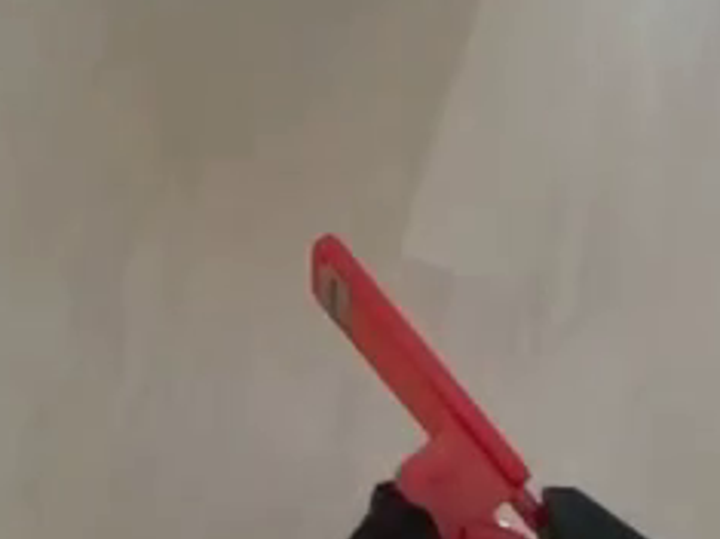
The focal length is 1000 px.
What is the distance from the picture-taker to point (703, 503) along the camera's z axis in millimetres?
160

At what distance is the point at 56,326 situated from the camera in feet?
0.547

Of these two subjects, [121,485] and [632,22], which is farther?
[632,22]

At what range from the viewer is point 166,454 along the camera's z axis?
0.519 feet

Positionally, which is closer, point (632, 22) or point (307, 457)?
point (307, 457)

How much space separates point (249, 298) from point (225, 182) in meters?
0.023

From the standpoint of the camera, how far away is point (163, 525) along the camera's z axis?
0.153 m

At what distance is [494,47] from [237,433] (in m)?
0.091

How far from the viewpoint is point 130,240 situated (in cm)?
17.5

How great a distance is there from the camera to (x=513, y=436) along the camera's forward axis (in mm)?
163

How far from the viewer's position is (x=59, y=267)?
0.171 metres

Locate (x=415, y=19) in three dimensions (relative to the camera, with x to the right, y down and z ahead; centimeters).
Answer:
(1.1, -4.8, 19.9)

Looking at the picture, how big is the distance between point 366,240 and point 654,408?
0.190 feet

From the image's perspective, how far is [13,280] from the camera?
0.170 meters

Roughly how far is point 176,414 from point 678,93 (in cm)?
11.4

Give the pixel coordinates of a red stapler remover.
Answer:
(418, 369)

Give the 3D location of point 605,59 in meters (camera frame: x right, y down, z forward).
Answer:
(0.048, -0.041, 0.198)
